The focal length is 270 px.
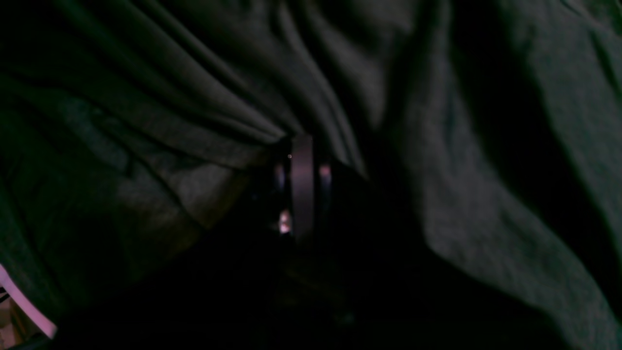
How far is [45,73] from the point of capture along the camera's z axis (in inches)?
5.50

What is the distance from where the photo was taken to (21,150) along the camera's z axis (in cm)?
14.6

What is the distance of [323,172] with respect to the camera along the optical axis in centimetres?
9.3

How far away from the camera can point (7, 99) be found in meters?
0.145

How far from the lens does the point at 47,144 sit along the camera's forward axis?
14.3 cm
